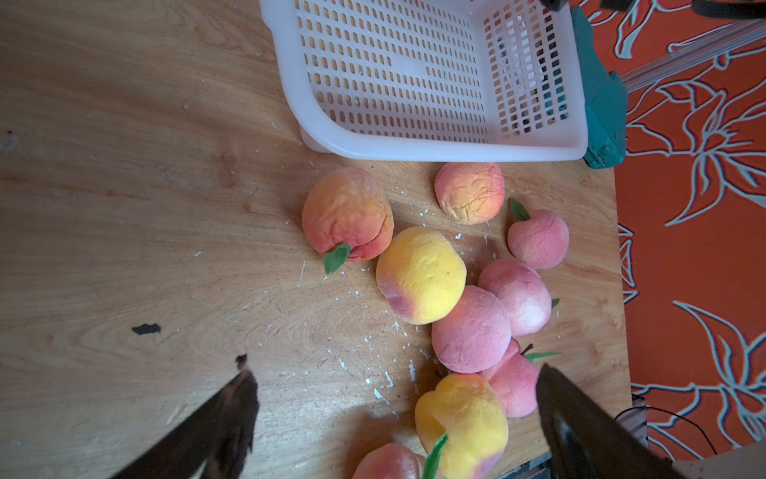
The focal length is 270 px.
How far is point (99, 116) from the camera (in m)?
0.168
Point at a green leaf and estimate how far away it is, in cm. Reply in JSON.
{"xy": [336, 256], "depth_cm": 20.5}
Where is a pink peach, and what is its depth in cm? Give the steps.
Position in the image: (472, 335)
Opposite edges: (445, 366), (500, 302)
Size in the image = √((500 − 445)² + (366 − 302)²) = 84 px
True size ≈ 7.5 cm
Distance = focal length × true size ÷ size in the image = 270 × 7.5 ÷ 84 = 24.1 cm
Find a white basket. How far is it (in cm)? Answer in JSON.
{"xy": [413, 80], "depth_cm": 31.0}
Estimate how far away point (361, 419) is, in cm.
24.1
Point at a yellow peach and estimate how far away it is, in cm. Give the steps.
Position in the image: (421, 268)
Opposite edges: (387, 300), (454, 250)
Size in the image = √((454 − 387)² + (300 − 250)²) = 84 px
True size ≈ 6.9 cm
Distance = focal length × true size ÷ size in the image = 270 × 6.9 ÷ 84 = 22.2 cm
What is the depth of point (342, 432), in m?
0.230
